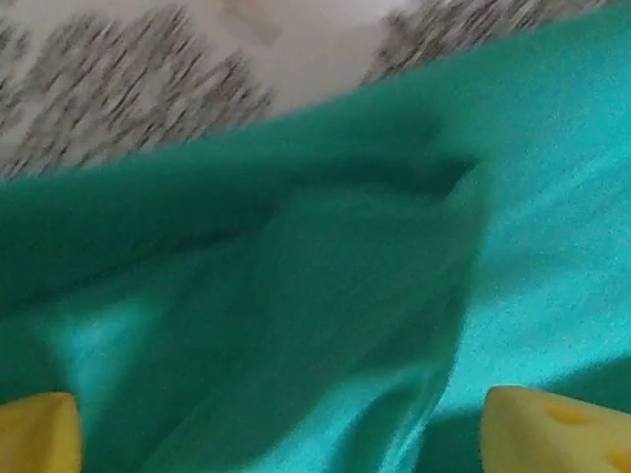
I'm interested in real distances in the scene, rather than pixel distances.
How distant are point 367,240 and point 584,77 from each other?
44mm

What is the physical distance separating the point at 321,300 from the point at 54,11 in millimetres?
61

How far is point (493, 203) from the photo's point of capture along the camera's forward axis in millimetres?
101

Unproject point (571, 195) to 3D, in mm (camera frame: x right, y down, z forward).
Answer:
(45, -7, 108)

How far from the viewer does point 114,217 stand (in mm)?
90

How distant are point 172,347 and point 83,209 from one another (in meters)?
0.026

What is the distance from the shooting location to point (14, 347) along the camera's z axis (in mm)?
91

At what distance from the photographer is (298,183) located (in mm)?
93

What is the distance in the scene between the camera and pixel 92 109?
92 millimetres

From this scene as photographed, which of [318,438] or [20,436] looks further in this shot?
[318,438]

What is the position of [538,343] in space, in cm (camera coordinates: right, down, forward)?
(4.1, 1.9, 11.5)

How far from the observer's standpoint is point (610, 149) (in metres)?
0.106

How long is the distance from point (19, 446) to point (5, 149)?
4.5 centimetres

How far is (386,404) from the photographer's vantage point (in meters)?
0.100

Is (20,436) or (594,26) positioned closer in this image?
(20,436)

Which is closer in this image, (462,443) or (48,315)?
(48,315)

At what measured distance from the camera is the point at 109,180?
3.52 inches

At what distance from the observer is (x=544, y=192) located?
0.346ft

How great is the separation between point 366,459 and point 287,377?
2.0cm

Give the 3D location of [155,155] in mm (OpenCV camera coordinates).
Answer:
(-25, -13, 93)
